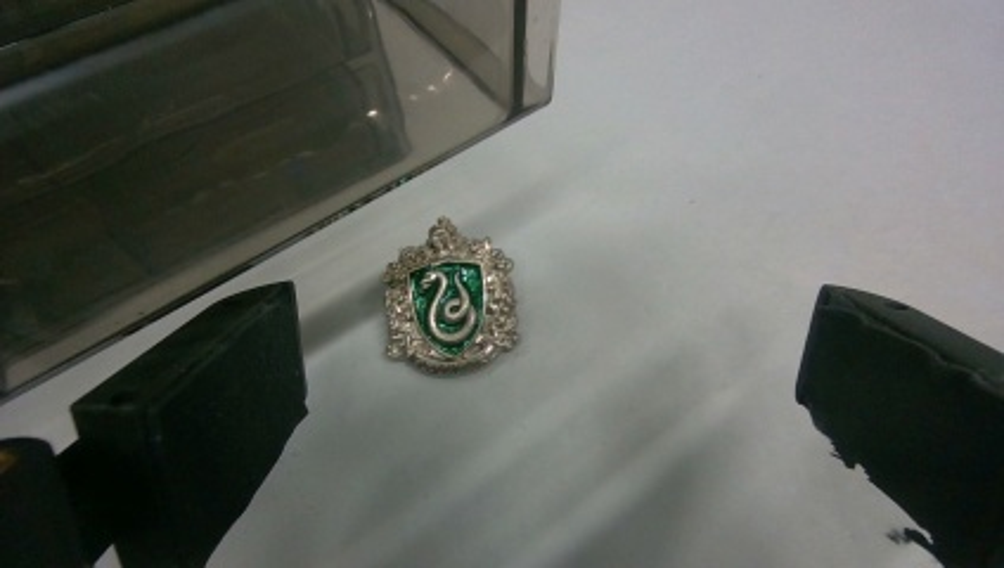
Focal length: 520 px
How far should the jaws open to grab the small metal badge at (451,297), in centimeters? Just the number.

3.2

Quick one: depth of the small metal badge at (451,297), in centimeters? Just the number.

13.0

